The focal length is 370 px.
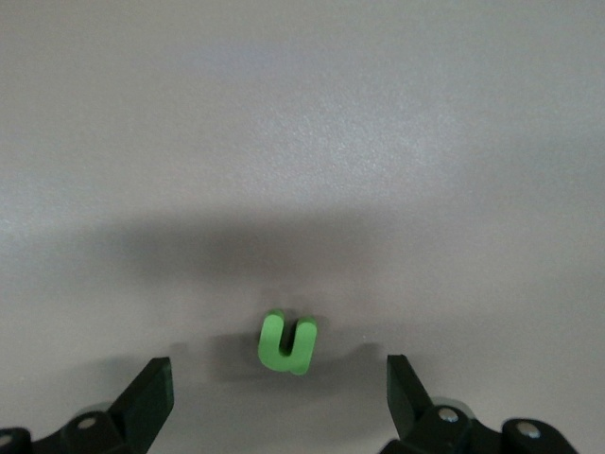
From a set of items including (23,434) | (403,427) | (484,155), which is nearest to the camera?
(23,434)

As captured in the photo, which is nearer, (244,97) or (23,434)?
(23,434)

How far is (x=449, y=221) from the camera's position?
6.06 inches

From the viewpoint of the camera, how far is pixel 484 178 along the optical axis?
0.501 feet

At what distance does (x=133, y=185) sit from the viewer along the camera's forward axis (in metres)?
0.151

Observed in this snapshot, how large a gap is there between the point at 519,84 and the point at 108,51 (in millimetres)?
168

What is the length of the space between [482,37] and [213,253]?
0.142m

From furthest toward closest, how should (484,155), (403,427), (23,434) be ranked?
(484,155) → (403,427) → (23,434)

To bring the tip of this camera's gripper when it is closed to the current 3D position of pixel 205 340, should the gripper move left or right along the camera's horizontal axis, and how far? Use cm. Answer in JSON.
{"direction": "left", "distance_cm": 3.2}

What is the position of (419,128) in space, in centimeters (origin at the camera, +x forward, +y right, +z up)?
(15.0, 4.7, 4.1)

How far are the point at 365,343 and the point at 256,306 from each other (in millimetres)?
50

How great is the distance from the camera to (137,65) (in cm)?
14.6

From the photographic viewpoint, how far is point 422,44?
0.483ft

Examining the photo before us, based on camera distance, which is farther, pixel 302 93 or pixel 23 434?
pixel 302 93

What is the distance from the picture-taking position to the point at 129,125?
0.149 metres

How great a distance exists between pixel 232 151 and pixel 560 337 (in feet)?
0.534

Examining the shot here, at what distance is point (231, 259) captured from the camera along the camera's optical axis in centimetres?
15.4

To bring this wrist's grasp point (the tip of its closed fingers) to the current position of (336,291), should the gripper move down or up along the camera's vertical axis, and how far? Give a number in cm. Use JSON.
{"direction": "up", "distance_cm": 3.3}

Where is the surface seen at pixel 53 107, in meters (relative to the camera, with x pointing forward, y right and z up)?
(0.147, -0.102, 0.049)

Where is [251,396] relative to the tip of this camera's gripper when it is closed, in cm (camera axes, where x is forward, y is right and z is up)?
(-0.5, -1.2, -1.4)

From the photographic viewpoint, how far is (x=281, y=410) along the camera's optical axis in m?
0.160

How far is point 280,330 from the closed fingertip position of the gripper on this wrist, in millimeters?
25

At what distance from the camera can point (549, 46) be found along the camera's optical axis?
0.148 metres

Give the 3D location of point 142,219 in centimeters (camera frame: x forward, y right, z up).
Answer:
(15.2, -6.8, 0.4)

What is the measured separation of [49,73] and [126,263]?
0.270 feet

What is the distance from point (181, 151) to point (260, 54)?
5.1 cm
